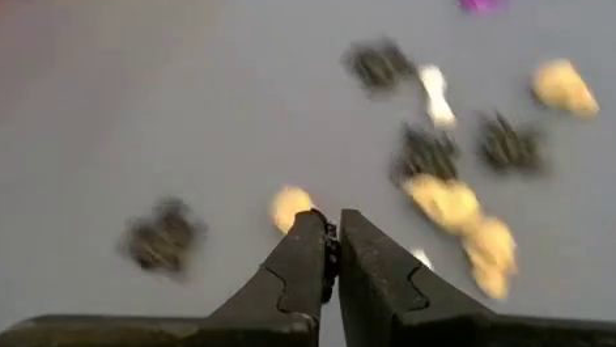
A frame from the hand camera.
how far away is the spot at pixel 535,58 from the camera in this shot
Answer: 20.6 centimeters.
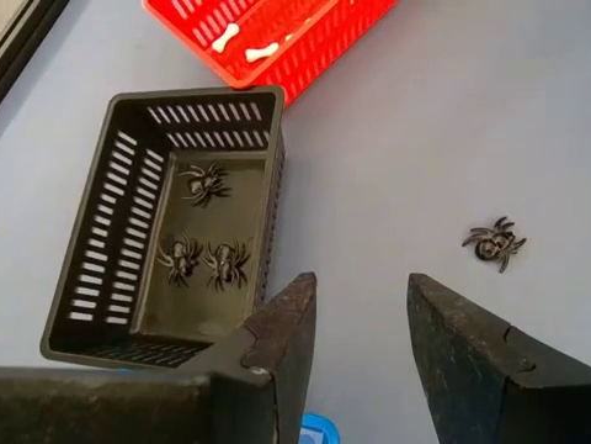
how far away is the spot at pixel 212,64 from the camera in this shot
Answer: 23.3 centimeters.
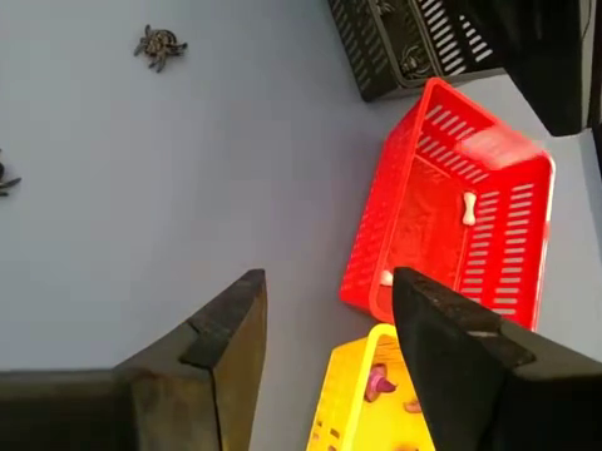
how far away is the spot at pixel 70,157 from the camera in this shot
Answer: 20.9 centimeters.
